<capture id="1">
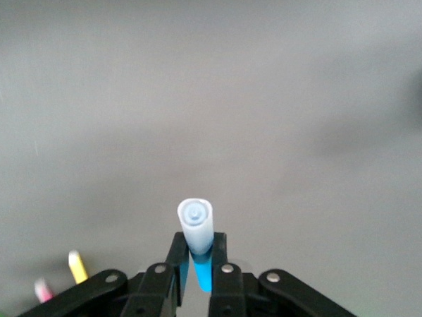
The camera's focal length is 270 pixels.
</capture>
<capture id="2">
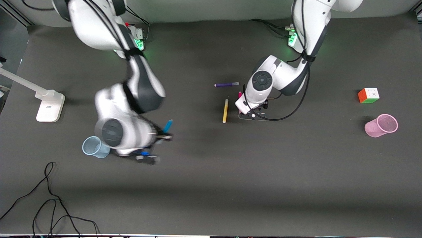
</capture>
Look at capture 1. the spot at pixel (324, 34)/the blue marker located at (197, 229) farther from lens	The spot at pixel (324, 34)
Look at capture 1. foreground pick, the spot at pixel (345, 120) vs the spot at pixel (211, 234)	The spot at pixel (211, 234)
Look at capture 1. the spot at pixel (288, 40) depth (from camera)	12.9 inches
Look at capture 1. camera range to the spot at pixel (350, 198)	16.1 inches
